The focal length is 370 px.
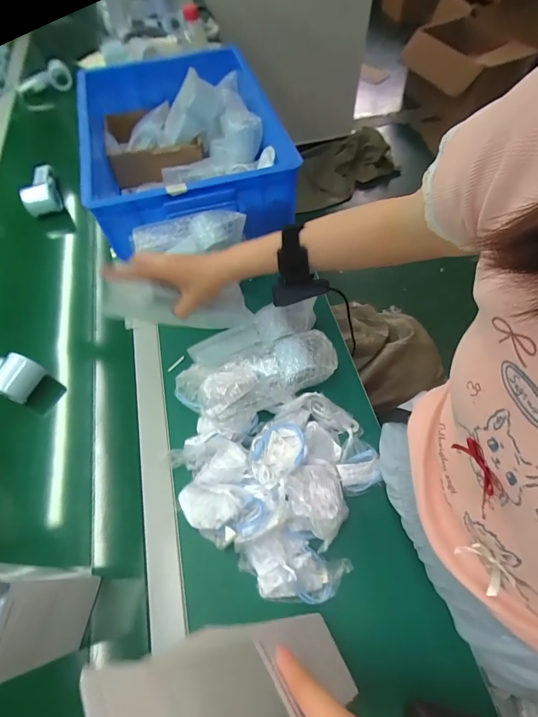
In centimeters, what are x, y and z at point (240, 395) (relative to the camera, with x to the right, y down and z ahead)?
(-3.9, 5.0, 49.2)

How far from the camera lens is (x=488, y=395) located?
0.209m

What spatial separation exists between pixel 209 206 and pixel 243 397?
0.311m

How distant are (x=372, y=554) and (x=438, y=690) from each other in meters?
0.134

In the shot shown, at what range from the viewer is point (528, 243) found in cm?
14.1

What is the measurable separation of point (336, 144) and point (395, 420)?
6.817 ft

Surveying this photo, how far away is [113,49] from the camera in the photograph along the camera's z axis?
0.917 m

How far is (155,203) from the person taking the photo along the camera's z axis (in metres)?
0.559

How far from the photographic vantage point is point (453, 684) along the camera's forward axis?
38.3 centimetres

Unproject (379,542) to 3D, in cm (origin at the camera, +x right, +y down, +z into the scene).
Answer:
(14.0, 23.5, 46.6)

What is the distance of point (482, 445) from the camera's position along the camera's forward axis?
217mm

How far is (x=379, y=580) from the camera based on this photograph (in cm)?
44.6

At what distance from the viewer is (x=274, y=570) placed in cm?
43.0

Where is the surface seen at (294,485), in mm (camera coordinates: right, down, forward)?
(30, 147, 425)

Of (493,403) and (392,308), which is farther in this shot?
(392,308)

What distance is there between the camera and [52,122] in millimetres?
1069

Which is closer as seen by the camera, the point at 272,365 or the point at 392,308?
the point at 272,365

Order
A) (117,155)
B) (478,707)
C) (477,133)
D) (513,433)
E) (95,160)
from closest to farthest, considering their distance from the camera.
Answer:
(513,433), (477,133), (478,707), (95,160), (117,155)

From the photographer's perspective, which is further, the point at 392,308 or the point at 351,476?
the point at 392,308

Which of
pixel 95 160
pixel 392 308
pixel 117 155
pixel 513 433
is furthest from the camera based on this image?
pixel 392 308

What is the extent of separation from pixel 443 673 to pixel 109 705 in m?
0.357

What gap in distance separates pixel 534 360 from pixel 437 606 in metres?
0.390

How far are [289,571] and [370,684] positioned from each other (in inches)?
5.27
